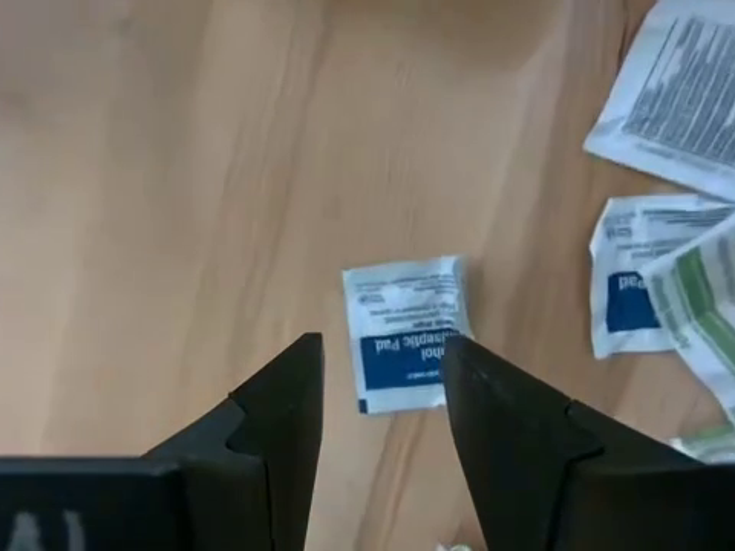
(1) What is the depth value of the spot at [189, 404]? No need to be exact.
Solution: approx. 7 inches
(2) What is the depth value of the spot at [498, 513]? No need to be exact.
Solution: approx. 3 inches
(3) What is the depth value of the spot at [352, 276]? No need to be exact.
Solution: approx. 6 inches
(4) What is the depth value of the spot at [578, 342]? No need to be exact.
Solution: approx. 6 inches
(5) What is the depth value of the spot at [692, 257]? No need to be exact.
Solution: approx. 6 inches
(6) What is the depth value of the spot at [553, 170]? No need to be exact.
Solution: approx. 6 inches
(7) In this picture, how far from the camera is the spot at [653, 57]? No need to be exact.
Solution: approx. 6 inches
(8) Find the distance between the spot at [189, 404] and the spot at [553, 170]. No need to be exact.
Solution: approx. 6 inches
